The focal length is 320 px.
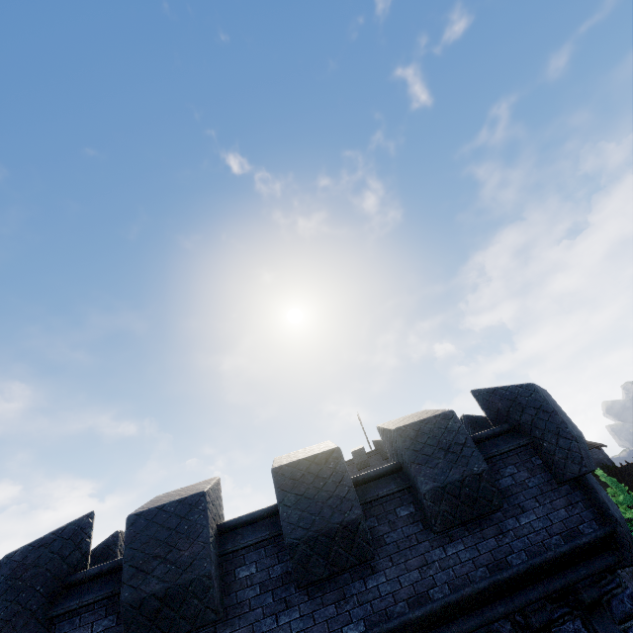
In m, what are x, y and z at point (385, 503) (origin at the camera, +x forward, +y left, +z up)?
(5.95, -1.29, -3.52)

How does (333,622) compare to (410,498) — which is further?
(410,498)

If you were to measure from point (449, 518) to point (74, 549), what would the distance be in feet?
22.0

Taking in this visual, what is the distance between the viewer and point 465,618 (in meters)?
5.04

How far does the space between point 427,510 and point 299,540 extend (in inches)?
90.1

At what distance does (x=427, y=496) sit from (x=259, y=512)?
3.09m

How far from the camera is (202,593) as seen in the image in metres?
4.89

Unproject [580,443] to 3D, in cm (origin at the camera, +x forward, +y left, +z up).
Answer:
(620, -516, -249)

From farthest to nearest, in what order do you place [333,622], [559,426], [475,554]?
[559,426] → [475,554] → [333,622]

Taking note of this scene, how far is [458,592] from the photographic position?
5102 millimetres

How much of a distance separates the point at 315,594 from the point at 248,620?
3.57 ft

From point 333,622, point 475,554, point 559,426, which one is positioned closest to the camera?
point 333,622

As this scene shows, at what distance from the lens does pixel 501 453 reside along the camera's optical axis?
21.0 ft

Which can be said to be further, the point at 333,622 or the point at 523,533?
the point at 523,533

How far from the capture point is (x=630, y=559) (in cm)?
537

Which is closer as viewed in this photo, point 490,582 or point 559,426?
point 490,582

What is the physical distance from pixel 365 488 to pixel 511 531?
263 centimetres

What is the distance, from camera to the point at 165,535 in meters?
5.28

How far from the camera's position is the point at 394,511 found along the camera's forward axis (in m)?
5.86

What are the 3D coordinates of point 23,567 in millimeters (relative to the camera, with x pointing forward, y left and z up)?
(5180, 4799, -4103)

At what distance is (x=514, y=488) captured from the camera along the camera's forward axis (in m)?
6.06

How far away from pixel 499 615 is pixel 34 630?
23.8 ft

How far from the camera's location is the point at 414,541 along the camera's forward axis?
5578 millimetres
